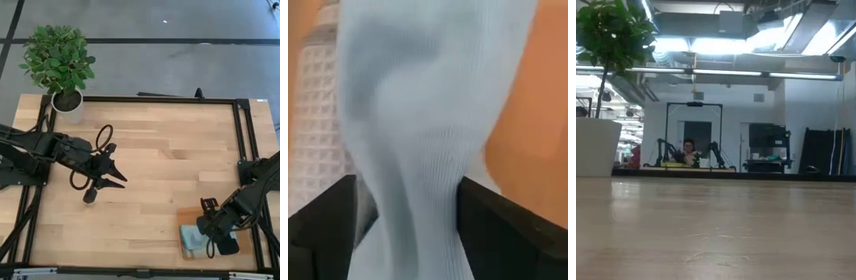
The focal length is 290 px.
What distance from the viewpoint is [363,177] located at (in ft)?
0.396

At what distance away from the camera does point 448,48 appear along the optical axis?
11.8 centimetres

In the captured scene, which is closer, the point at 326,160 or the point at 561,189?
the point at 326,160

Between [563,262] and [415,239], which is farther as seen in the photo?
[415,239]

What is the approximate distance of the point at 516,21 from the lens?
0.121 m

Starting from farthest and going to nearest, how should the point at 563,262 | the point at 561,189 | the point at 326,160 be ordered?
the point at 561,189
the point at 326,160
the point at 563,262

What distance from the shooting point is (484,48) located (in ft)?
0.384

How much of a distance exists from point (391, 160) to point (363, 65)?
0.136ft

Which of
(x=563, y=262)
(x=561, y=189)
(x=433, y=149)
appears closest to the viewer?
(x=563, y=262)

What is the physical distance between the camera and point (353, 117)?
12.1cm

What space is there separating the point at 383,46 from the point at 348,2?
0.95 inches

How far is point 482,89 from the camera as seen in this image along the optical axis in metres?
0.118

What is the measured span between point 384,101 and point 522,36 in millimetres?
62

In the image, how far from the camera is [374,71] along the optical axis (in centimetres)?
12.0

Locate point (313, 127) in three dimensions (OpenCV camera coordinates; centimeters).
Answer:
(-6.1, -0.7, 14.8)

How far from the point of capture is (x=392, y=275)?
0.378 ft

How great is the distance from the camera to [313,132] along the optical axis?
0.148m

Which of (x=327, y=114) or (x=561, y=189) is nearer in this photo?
(x=327, y=114)

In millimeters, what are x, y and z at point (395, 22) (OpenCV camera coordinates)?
(-14, -48, 117)

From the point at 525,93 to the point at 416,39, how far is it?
8.5cm

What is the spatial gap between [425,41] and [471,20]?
0.019 m

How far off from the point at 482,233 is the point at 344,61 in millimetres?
85

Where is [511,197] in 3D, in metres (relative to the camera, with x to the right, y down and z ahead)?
(0.049, 0.035, 0.183)
